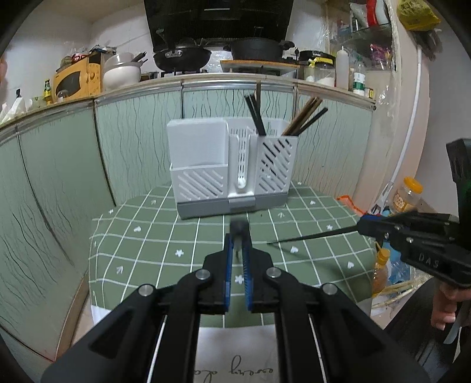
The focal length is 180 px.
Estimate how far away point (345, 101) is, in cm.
61.2
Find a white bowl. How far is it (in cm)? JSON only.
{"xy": [121, 76], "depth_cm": 52.9}
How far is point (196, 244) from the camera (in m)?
0.297
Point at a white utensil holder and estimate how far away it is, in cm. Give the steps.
Pixel: (254, 180)
Edge pixels: (230, 117), (240, 211)
Apparent span = √((240 - 230)² + (211 - 117)²) = 95 px
True span ≈ 19.5 cm
Depth = focal length · true span / apparent span = 180 · 19.5 / 95 = 36.9 cm
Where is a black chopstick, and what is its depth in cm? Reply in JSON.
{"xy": [323, 112], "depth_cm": 26.2}
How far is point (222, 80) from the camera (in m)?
0.588
